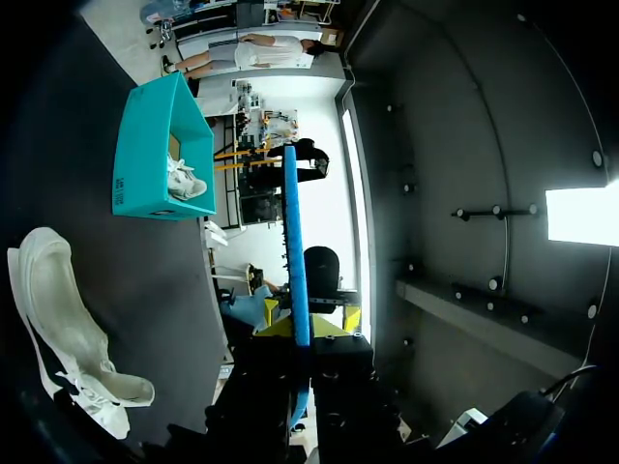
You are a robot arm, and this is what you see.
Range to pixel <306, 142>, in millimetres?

~2454 mm.

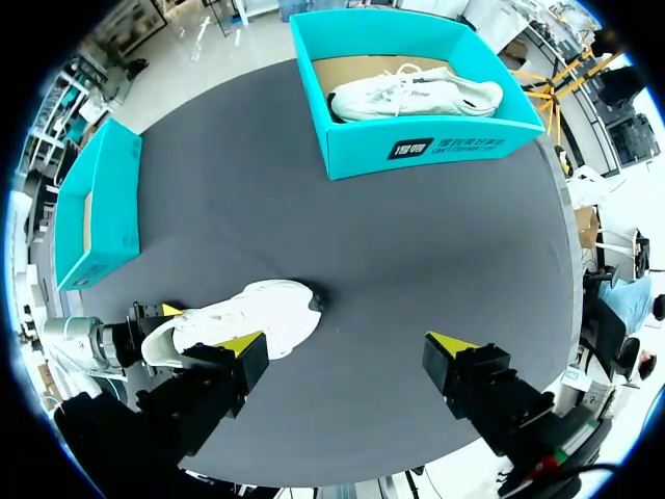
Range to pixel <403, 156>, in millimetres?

~280 mm.

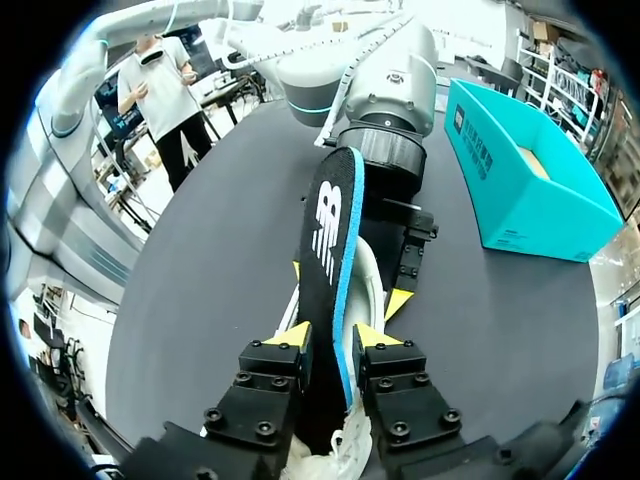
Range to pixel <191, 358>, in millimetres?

~210 mm.

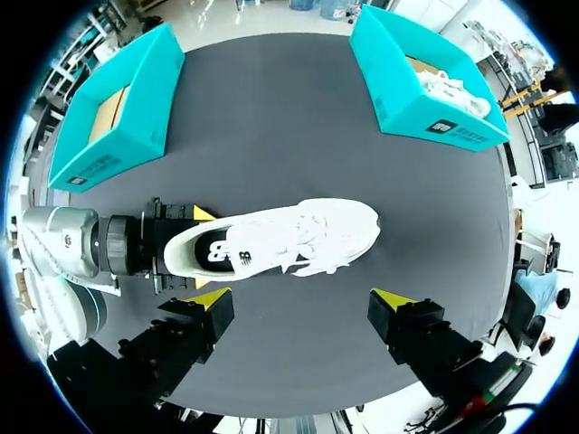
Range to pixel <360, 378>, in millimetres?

~310 mm.

